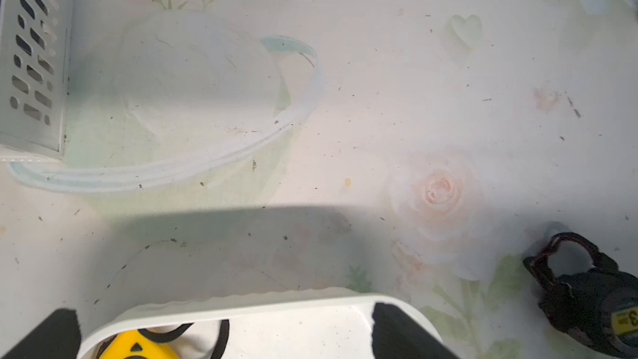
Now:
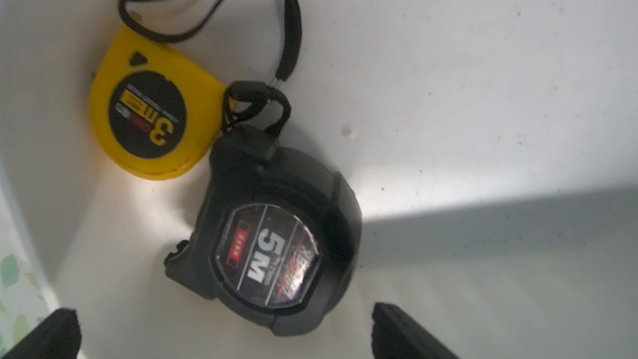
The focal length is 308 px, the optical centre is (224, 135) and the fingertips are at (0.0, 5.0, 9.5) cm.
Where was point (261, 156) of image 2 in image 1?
out of view
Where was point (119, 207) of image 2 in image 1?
out of view
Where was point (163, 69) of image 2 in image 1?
[150, 356]
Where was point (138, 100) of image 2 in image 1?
out of view
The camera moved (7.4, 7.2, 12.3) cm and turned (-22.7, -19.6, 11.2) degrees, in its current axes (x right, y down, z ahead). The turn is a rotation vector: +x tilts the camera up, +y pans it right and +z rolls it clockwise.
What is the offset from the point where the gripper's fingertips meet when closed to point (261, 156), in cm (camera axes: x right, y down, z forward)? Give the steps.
Match in image 1: out of view, so can't triangulate
Depth by eye ≈ 11.2 cm
Right of the camera = (x - centre x) * depth / focal length = (261 - 224) * 11.2 / 308 = 1.3 cm
Down from the camera = (y - centre y) * depth / focal length = (156 - 135) * 11.2 / 308 = 0.8 cm
Offset = (right, down, depth) - fingertips = (1.3, 0.8, 11.2) - (0.0, 5.0, 9.5) = (1.3, -4.2, 1.7) cm
Between the fingers? no
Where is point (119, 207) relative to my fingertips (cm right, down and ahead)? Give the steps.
Match in image 1: out of view, so can't triangulate
Depth by eye ≈ 15.5 cm
Right of the camera ≈ -5.3 cm
Down from the camera ≈ 3.3 cm
Offset = (right, down, depth) - fingertips = (-5.3, 3.3, 15.5) - (0.0, 5.0, 9.5) = (-5.3, -1.7, 6.0) cm
Between the fingers? no
